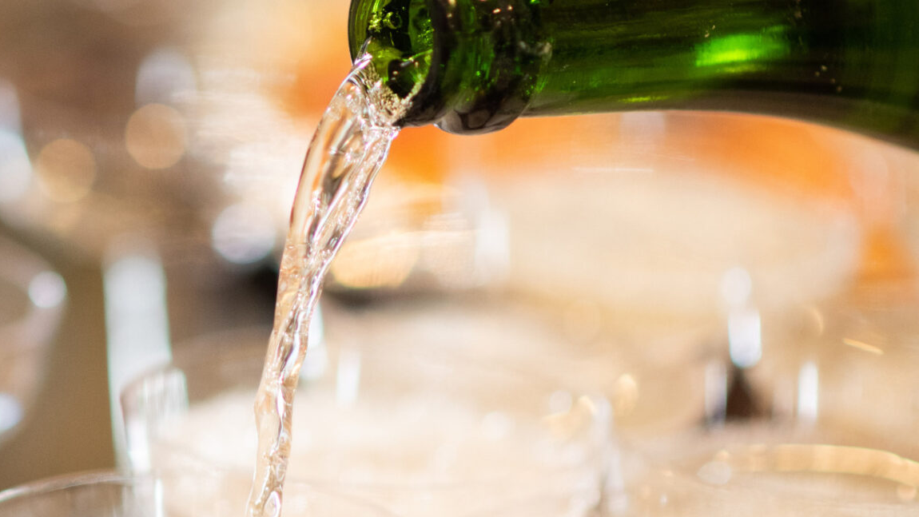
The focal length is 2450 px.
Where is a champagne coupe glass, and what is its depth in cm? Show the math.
Position in the image: (390, 411)
Edge pixels: (123, 406), (606, 415)
Apparent size = sqrt((606 - 123)^2 + (415 - 406)^2) = 483 px
Actual size ≈ 9.6 cm
Distance from the camera = focal length * actual size / apparent size = 2450 * 9.6 / 483 = 48.7 cm
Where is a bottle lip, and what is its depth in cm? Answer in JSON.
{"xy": [458, 24], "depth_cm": 37.1}
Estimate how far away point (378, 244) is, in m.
0.62
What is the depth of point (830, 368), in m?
0.52
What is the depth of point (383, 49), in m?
0.40
